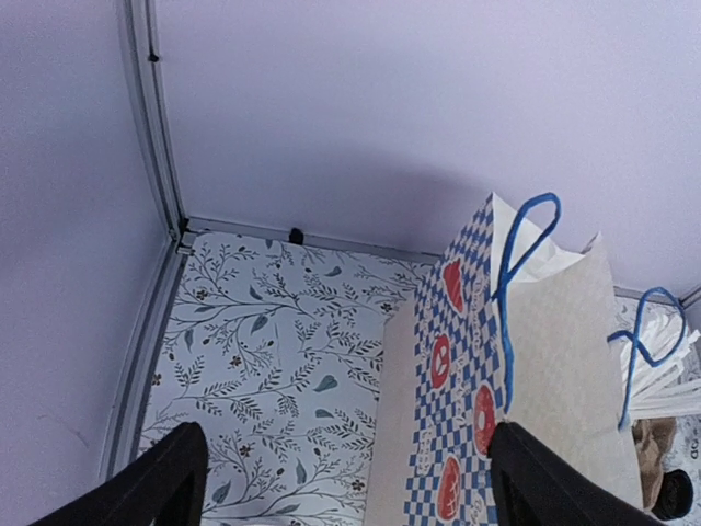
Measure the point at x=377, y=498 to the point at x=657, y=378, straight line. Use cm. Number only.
37.9

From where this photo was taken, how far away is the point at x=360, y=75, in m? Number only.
0.366

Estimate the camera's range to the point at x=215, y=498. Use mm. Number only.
346

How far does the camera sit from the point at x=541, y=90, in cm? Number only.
35.5

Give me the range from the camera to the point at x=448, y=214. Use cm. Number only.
53.4

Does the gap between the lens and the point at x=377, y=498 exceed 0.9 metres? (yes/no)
No

